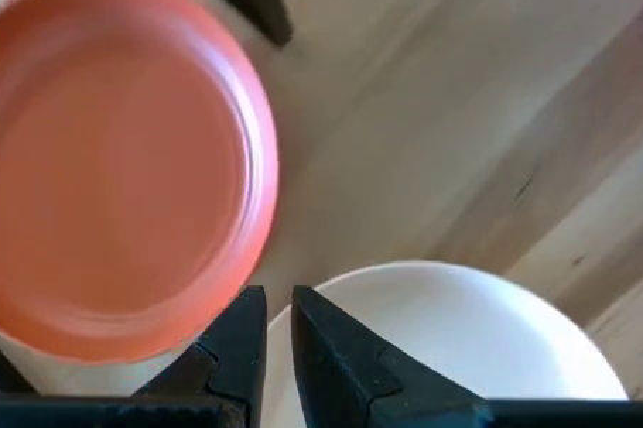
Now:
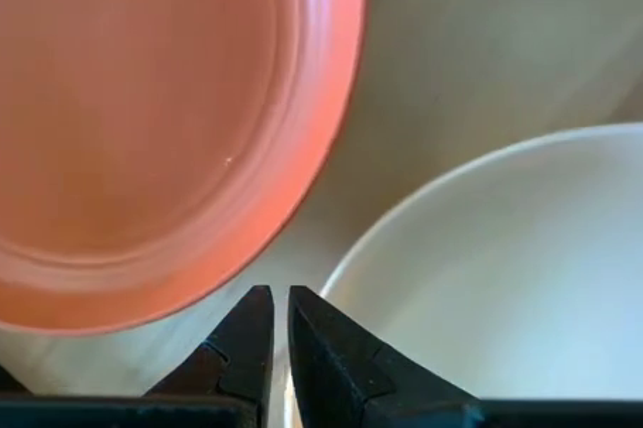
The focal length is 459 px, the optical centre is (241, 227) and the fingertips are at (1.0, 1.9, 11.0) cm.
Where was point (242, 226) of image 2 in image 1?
[208, 298]
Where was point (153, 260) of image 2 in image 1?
[150, 319]
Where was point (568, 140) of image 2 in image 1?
[404, 266]
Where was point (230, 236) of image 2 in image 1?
[201, 304]
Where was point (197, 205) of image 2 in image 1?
[182, 284]
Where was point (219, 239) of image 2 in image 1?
[194, 310]
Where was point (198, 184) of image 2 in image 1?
[184, 273]
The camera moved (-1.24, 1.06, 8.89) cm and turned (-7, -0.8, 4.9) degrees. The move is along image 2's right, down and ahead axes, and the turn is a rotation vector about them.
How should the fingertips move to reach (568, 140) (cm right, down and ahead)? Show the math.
In image 1: (404, 266)
Lens distortion: small
Corrected for the turn = (404, 266) rotated by (7, 0.8, -4.9) degrees = (411, 196)
Parallax in x = 411 - 568 = -157 px
Pixels from centre = 411 - 241 = 170 px
Depth = (focal length · move right - pixels from centre · move ahead) / parallax = (459 · (-1.24) - 170 · 8.89) / (-157) = (-569.16 - 1511.3) / (-157) = -2080.46 / (-157) = 13.3 cm
Right of the camera = (x - centre x) · depth / focal length = (568 - 241) · 13.3 / 459 = 9.5 cm
Down from the camera = (y - centre y) · depth / focal length = (140 - 227) · 13.3 / 459 = -2.5 cm
Offset = (right, down, depth) - fingertips = (9.5, -2.5, 13.3) - (1.0, 1.9, 11.0) = (8.5, -4.4, 2.3) cm
Between the fingers? no
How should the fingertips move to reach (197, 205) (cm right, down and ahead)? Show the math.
In image 1: (182, 284)
Lens distortion: small
Corrected for the turn = (182, 284) rotated by (7, 0.8, -4.9) degrees = (192, 232)
Parallax in y = 232 - 205 = 27 px
Pixels from centre = 232 - 227 = 5 px
Depth = (focal length · move down - pixels from centre · move ahead) / parallax = (459 · 1.06 - 5 · 8.89) / 27 = (486.54 - 44.45) / 27 = 442.09 / 27 = 16.4 cm
Right of the camera = (x - centre x) · depth / focal length = (197 - 241) · 16.4 / 459 = -1.6 cm
Down from the camera = (y - centre y) · depth / focal length = (205 - 227) · 16.4 / 459 = -0.8 cm
Offset = (right, down, depth) - fingertips = (-1.6, -0.8, 16.4) - (1.0, 1.9, 11.0) = (-2.6, -2.7, 5.4) cm
Between the fingers? no
